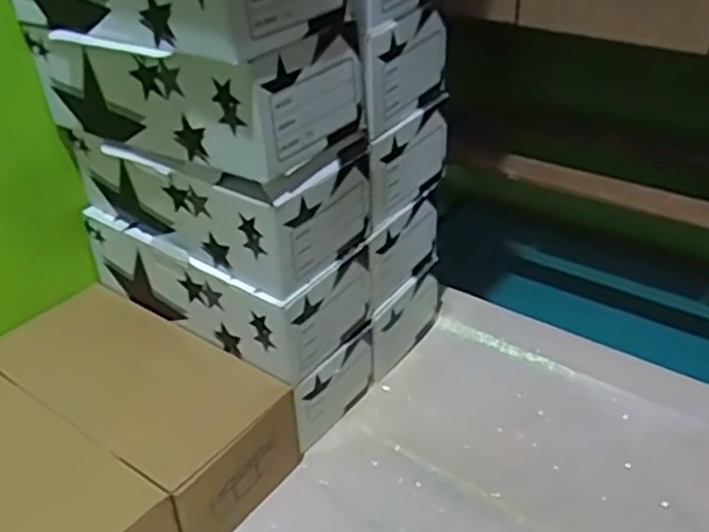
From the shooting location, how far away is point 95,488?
558mm

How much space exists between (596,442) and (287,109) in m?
0.429

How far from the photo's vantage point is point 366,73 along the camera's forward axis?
58.6 cm

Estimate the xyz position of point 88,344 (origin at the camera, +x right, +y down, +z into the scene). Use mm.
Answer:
(-249, 74, 684)

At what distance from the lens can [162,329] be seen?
70.1 centimetres

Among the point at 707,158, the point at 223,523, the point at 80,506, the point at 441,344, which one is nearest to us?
the point at 80,506

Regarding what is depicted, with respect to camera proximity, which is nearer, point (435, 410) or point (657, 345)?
point (435, 410)

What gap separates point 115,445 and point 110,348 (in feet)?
0.387

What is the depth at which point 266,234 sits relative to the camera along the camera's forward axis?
0.569 meters

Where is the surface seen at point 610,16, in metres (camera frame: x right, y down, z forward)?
(0.281, -0.274, 0.806)

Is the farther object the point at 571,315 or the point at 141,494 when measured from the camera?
the point at 571,315

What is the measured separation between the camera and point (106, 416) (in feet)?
2.015

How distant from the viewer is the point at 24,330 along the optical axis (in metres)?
0.702

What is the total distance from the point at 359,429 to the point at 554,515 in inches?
7.73

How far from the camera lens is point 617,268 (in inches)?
46.23

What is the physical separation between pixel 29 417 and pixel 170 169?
0.239 m

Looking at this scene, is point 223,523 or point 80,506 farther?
point 223,523

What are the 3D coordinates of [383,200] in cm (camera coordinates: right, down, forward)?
(2.7, -6.0, 67.4)

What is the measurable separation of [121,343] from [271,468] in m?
0.182

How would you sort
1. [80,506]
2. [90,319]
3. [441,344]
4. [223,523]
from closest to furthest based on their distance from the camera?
1. [80,506]
2. [223,523]
3. [90,319]
4. [441,344]

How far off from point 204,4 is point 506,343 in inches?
19.73

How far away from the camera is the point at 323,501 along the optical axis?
647 millimetres

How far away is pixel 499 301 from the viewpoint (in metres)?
1.224
